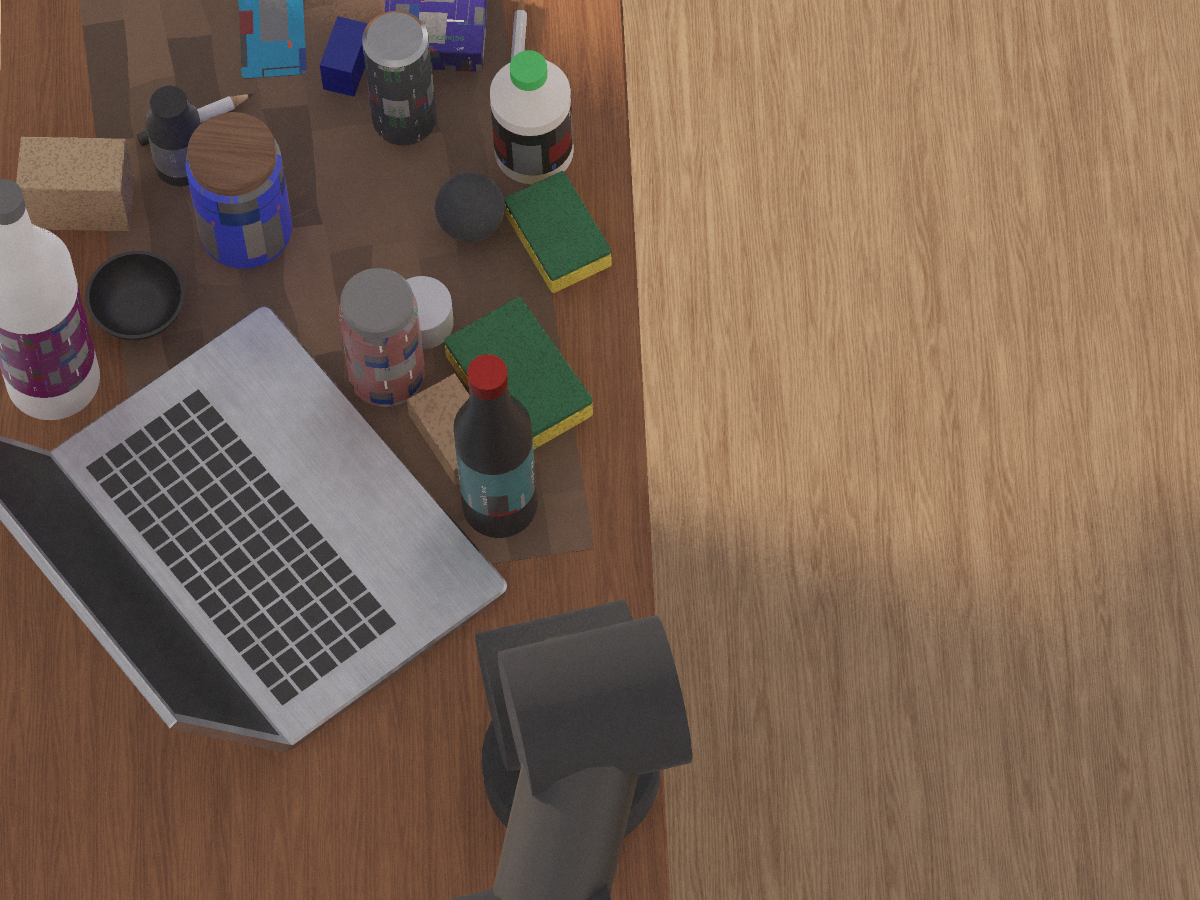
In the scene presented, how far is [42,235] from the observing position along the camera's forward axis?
363.2 cm

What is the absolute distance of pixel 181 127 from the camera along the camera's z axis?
383.5cm

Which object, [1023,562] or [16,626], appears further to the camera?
[1023,562]

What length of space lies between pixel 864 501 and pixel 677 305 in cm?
28.6

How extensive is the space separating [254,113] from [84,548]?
0.467 m

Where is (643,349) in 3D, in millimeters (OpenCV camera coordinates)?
(44, -101, 4765)

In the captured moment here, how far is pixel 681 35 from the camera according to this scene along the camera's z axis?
4.925 meters

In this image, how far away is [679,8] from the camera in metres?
4.939

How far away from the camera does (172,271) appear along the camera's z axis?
3842 mm

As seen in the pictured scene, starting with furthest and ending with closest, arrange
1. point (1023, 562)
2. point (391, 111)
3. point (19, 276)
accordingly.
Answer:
point (1023, 562), point (391, 111), point (19, 276)

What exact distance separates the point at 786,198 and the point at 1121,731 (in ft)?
2.188

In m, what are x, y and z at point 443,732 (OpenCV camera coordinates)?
(-0.121, 0.219, 3.688)

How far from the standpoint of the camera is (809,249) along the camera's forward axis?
4811 millimetres

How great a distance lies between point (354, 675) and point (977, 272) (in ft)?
4.227

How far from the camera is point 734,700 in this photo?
4596 mm

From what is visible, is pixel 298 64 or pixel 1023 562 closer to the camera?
pixel 298 64

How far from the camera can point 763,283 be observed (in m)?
4.795

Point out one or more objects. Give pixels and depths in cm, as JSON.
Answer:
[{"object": "bottle", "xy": [494, 453], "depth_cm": 362.9}, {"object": "sponge", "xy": [558, 231], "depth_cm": 384.8}]
